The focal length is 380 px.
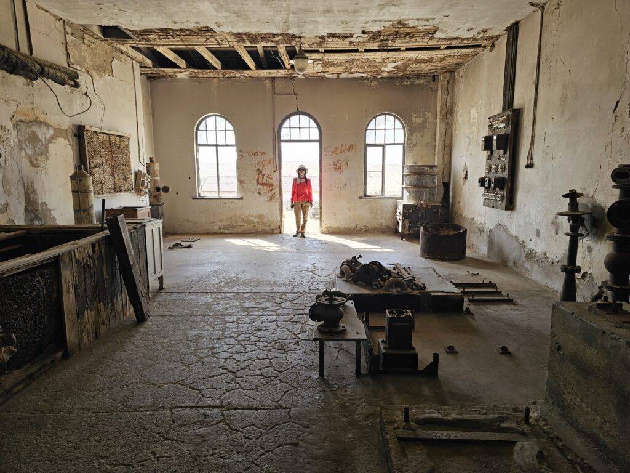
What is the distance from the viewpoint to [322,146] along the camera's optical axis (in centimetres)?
1005

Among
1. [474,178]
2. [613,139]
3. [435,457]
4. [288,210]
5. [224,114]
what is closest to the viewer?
[435,457]

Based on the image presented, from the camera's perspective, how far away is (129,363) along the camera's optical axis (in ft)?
10.8

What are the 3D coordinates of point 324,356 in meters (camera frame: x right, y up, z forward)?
(0.08, -1.03, 3.30)

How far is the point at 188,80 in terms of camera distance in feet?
32.2

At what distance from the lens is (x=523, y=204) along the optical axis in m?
6.09

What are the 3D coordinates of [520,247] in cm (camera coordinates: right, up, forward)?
(331, -17, 616)

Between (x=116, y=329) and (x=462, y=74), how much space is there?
8.68 metres

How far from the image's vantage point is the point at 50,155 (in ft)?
19.3

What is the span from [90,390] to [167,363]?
0.59 metres

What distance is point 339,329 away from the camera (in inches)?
122

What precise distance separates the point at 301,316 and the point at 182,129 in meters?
7.59

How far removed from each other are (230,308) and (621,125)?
4752 mm

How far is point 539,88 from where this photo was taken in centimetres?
563

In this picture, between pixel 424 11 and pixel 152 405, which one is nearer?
pixel 152 405

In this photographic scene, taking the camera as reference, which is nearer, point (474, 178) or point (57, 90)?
point (57, 90)

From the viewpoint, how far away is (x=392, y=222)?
10352 mm

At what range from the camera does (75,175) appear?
20.2 ft

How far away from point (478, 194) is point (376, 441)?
6641mm

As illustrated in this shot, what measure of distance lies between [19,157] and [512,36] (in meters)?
7.75

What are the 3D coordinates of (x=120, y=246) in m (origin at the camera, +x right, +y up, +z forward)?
(-2.08, -0.11, 4.08)

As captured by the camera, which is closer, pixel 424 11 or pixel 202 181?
pixel 424 11

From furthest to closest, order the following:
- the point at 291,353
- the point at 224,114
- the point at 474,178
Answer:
the point at 224,114
the point at 474,178
the point at 291,353
